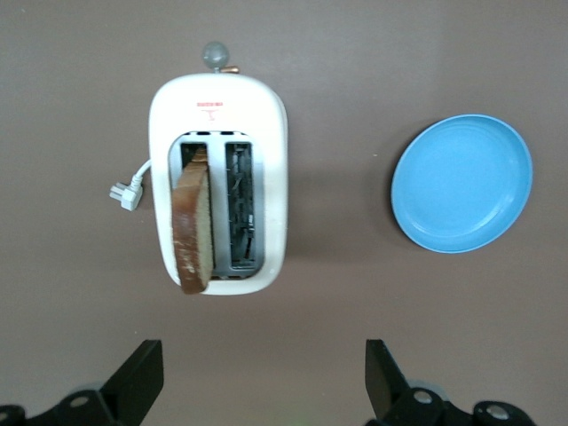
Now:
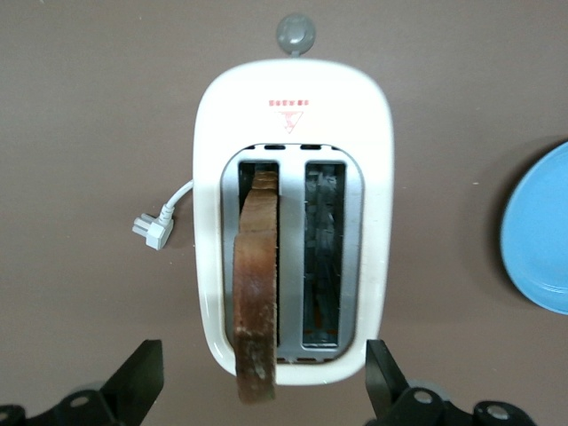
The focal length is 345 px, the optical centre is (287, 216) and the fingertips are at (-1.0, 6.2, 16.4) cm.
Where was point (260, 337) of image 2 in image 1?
[188, 247]
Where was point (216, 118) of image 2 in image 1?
[162, 114]
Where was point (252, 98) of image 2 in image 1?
[185, 101]
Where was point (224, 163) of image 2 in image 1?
[169, 144]
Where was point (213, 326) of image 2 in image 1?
[169, 256]
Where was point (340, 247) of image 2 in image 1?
[252, 199]
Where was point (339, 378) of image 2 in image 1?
[258, 289]
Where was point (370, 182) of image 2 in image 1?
[267, 155]
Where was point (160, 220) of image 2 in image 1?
[131, 187]
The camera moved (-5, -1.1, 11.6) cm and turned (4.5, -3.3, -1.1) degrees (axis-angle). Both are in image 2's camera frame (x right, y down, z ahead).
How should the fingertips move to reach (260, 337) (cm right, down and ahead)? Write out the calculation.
Same point in image 1: (188, 247)
Lens distortion: small
With the camera's turn undone = (188, 247) rotated by (-4.5, 3.3, 1.1) degrees = (207, 272)
Disparity in y = 272 − 337 = -65 px
Pixels from centre = 272 − 216 = 56 px
Depth = (focal length × move down − pixels from centre × move ahead) / disparity = (345 × (-1.1) − 56 × 11.6) / (-65) = (-379.5 − 649.6) / (-65) = -1029.1 / (-65) = 15.8 cm
Right of the camera = (x − centre x) × depth / focal length = (260 − 287) × 15.8 / 345 = -1.2 cm
Down from the camera = (y − centre y) × depth / focal length = (337 − 216) × 15.8 / 345 = 5.5 cm
Offset = (right, down, depth) − fingertips = (-1.2, 5.5, 15.8) − (-1.0, 6.2, 16.4) = (-0.2, -0.7, -0.6) cm
Would closing now pinch that exact spot? yes
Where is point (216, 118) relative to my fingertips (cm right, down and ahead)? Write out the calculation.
Same point in image 1: (162, 114)
Lens distortion: small
With the camera's turn undone = (162, 114) rotated by (-4.5, 3.3, 1.1) degrees = (188, 142)
Disparity in x = 188 − 216 = -28 px
Pixels from centre = 188 − 287 = -99 px
Depth = (focal length × move right − pixels from centre × move ahead) / disparity = (345 × (-5) − (-99) × 11.6) / (-28) = (-1725 − (-1148.4)) / (-28) = -576.6 / (-28) = 20.6 cm
Right of the camera = (x − centre x) × depth / focal length = (216 − 287) × 20.6 / 345 = -4.2 cm
Down from the camera = (y − centre y) × depth / focal length = (118 − 216) × 20.6 / 345 = -5.9 cm
Offset = (right, down, depth) − fingertips = (-4.2, -5.9, 20.6) − (-1.0, 6.2, 16.4) = (-3.2, -12.1, 4.2) cm
Would closing now pinch that exact spot? no
